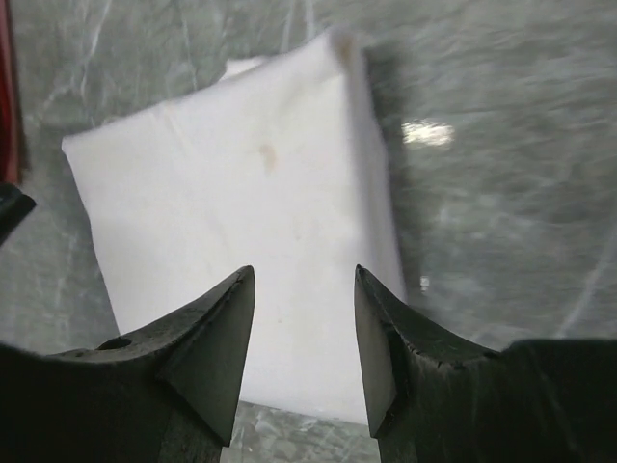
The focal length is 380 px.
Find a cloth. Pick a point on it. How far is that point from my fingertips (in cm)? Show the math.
Where the fingertips would meet: at (302, 276), depth ≈ 14.9 cm
Cloth: at (257, 169), depth ≈ 21.9 cm
Ahead = object depth − fingertip depth = 21.9 − 14.9 = 7.0 cm
Right of the fingertips ≈ -2.8 cm
Down from the fingertips ≈ -5.3 cm
Total distance = √(ahead² + right² + down²) = √(7.0² + (-2.8)² + (-5.3)²) = 9.2 cm
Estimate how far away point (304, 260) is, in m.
0.218
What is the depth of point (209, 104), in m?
0.225
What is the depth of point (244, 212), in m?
0.238
